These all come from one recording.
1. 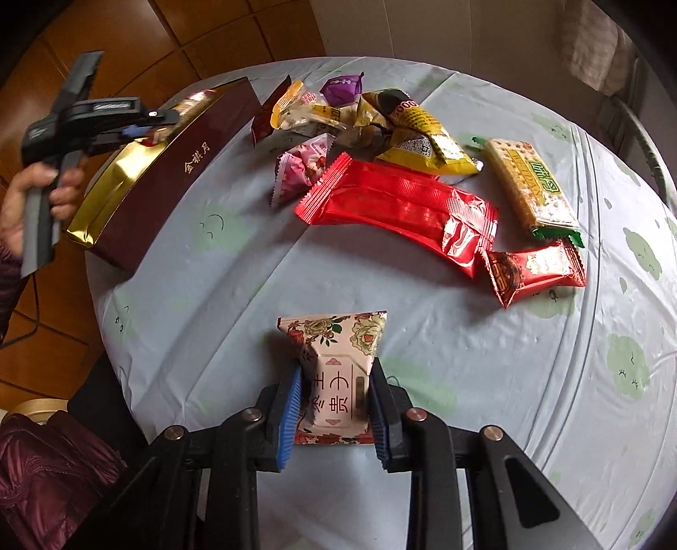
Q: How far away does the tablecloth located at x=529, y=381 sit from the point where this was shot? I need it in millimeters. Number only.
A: 103
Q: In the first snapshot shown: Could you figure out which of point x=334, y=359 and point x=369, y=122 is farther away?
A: point x=369, y=122
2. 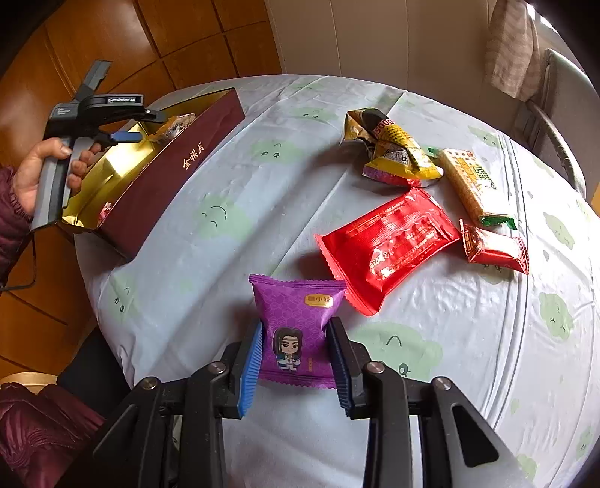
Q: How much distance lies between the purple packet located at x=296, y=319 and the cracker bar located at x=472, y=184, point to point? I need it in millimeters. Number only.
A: 189
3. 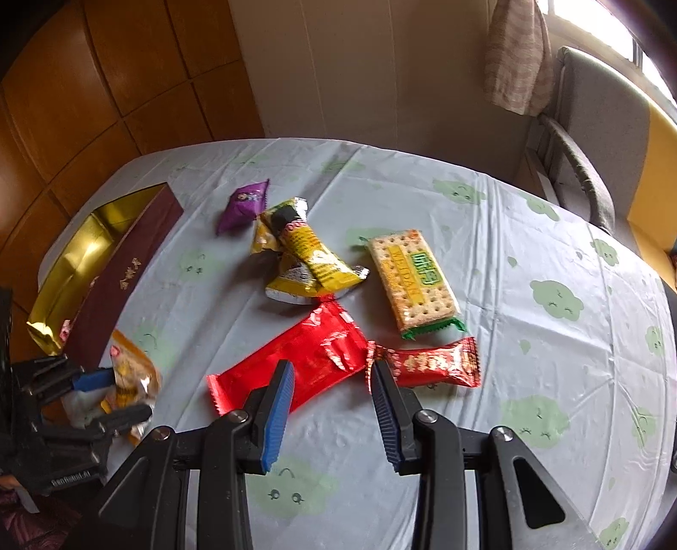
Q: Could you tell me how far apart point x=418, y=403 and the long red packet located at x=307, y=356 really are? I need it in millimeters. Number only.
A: 96
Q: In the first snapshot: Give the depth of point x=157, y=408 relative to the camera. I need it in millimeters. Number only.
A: 139
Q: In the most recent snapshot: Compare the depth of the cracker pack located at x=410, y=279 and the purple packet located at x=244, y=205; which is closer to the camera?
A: cracker pack
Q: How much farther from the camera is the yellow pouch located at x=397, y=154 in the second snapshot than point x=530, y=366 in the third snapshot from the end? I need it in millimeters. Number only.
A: 53
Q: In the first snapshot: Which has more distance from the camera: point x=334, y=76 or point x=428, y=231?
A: point x=334, y=76
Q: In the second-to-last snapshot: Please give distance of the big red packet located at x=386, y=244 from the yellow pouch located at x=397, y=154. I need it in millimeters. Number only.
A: 82
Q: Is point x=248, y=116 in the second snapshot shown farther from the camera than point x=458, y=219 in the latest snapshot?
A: Yes.
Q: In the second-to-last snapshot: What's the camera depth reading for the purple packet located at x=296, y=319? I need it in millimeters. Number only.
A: 109
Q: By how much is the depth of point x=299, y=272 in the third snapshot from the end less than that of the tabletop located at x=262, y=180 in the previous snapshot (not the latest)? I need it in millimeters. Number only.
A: 57
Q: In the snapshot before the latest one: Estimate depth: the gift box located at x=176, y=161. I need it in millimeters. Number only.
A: 209
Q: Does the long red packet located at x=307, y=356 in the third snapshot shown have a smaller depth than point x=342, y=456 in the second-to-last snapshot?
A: No.
